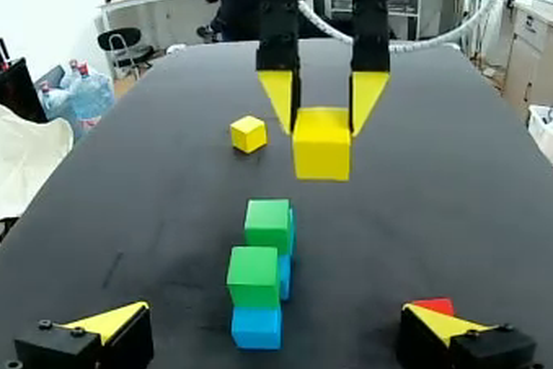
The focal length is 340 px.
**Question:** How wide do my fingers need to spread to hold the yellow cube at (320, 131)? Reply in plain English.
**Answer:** I'd put it at 3.0 cm.

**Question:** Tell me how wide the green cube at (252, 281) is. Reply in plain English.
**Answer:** Somewhere near 3.2 cm.

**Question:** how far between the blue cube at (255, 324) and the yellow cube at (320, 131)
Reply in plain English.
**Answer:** roughly 12.8 cm

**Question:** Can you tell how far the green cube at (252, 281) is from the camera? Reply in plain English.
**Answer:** That's 20.6 cm.

